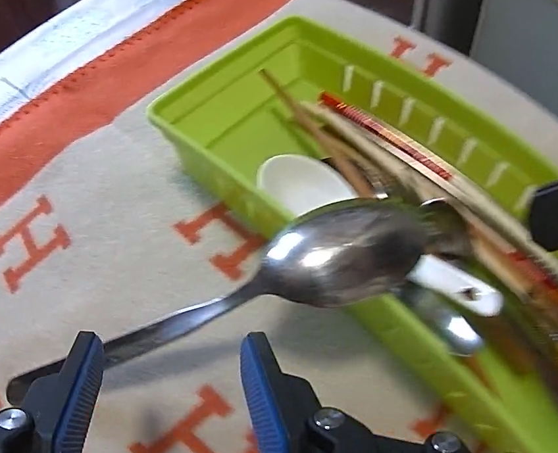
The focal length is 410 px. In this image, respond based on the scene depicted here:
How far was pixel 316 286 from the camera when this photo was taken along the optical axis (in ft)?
0.424

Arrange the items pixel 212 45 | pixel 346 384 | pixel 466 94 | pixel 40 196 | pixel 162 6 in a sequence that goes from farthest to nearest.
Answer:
pixel 162 6 > pixel 212 45 > pixel 466 94 > pixel 40 196 > pixel 346 384

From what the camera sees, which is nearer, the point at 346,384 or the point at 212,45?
the point at 346,384

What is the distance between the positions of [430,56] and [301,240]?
0.200 m

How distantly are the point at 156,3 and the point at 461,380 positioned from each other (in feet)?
1.204

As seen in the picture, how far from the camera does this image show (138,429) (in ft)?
0.472

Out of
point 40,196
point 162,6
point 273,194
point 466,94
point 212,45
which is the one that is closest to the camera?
point 273,194

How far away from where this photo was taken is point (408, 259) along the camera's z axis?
136 millimetres

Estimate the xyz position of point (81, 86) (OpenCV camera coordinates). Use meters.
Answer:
(-0.138, -0.104, 0.254)

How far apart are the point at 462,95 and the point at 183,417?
0.243 m

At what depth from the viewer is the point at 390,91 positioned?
0.207 metres

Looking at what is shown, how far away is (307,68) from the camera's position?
0.238 metres

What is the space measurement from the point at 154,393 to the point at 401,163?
15.9 centimetres

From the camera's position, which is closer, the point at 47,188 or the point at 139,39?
the point at 47,188

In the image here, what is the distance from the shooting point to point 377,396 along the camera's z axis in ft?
0.503

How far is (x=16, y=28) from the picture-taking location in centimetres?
58.8

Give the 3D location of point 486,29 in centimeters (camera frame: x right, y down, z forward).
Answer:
(33.5, -28.7, 50.4)

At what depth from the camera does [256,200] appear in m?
0.160

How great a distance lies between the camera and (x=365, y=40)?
26.5cm

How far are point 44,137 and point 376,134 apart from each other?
205mm

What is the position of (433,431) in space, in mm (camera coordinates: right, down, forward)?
(69, 82, 145)
